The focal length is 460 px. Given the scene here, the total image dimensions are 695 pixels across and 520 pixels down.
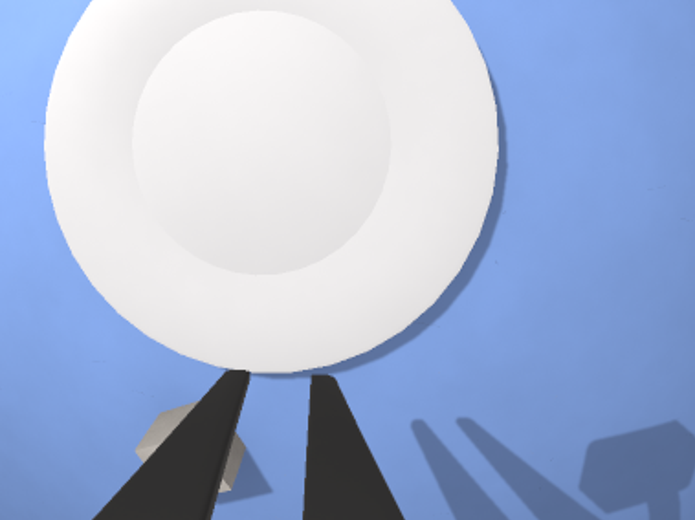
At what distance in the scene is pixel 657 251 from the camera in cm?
24.1

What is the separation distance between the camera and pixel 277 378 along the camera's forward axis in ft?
0.86

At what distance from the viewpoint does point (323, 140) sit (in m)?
0.22

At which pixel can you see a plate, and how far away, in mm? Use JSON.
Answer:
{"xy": [270, 141], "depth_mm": 224}

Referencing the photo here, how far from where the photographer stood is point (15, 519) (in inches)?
12.66

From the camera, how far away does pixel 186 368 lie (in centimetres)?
26.4

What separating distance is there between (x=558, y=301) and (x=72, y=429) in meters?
0.34

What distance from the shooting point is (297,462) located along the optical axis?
28.0cm

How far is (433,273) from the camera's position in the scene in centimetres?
22.8

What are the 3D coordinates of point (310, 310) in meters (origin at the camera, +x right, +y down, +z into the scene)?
(-0.019, 0.026, 0.240)

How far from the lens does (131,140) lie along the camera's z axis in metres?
0.22

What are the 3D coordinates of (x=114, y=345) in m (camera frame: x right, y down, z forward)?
(-0.144, 0.057, 0.262)
